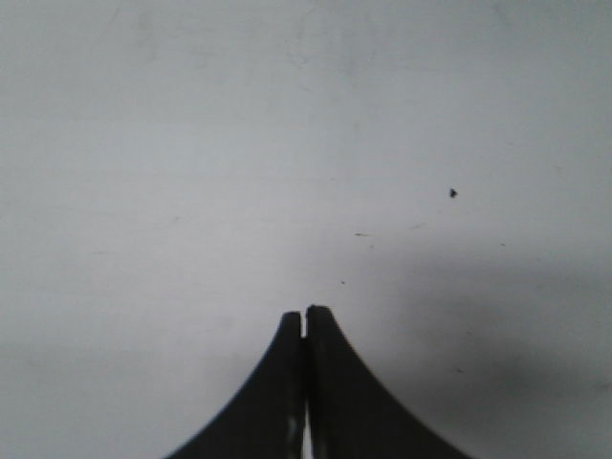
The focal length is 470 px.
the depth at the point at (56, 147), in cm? 28.2 centimeters
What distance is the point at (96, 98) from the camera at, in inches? 11.1 inches
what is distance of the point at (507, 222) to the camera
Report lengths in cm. 27.3 centimeters
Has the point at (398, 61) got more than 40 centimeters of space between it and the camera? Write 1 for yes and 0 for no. 0
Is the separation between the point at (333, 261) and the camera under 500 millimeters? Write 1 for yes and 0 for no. 1
